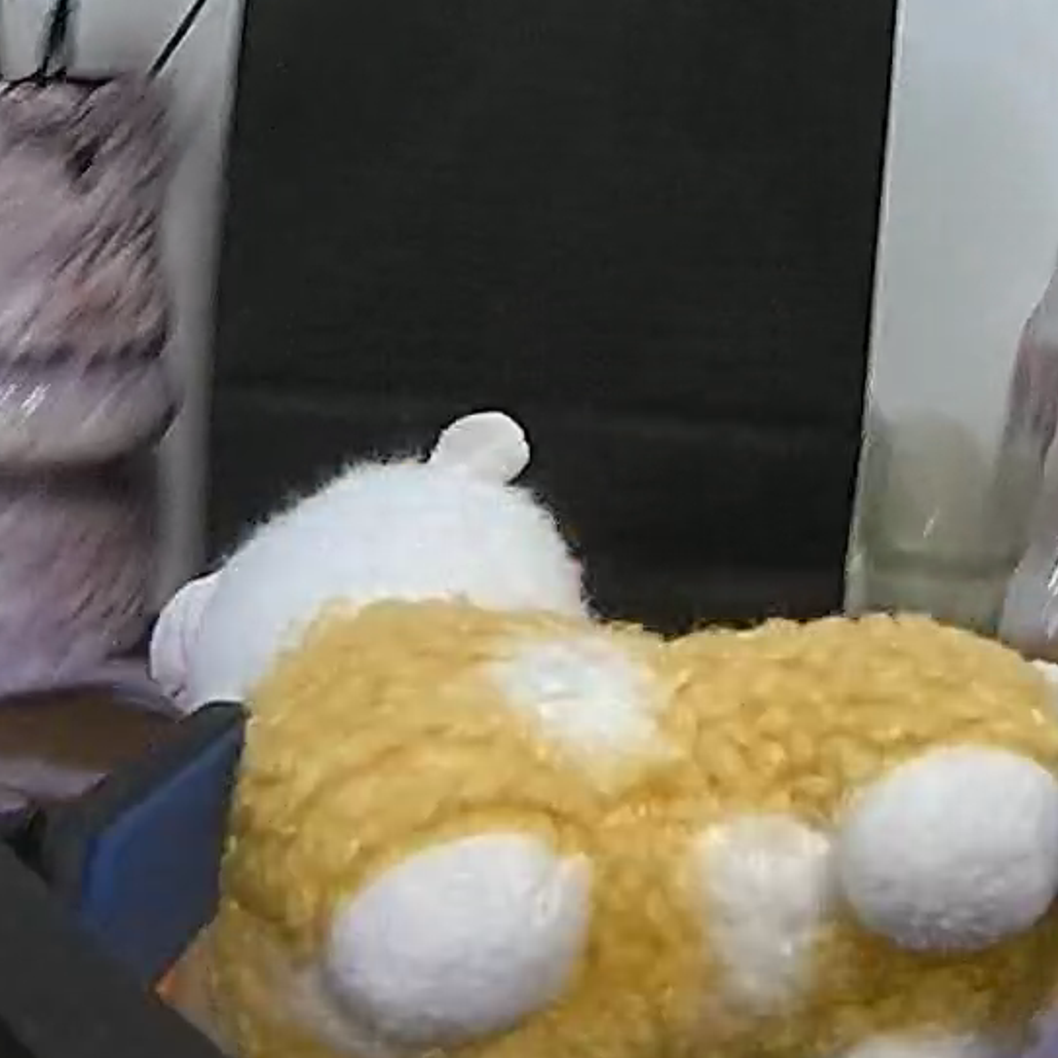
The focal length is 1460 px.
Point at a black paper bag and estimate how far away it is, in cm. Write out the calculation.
Location: (560, 180)
Opposite edges: (222, 225), (873, 279)
Apparent size = sqrt((873 - 222)**2 + (279 - 225)**2) = 653 px
Physical size ~ 25.0 cm
Depth = focal length * physical size / apparent size = 1460 * 25.0 / 653 = 55.9 cm
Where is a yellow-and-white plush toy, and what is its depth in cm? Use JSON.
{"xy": [864, 848], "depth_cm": 12.6}
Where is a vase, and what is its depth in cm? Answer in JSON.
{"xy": [18, 197], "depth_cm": 51.2}
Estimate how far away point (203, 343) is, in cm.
62.8
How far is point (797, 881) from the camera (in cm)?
12.8
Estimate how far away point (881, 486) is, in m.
0.67
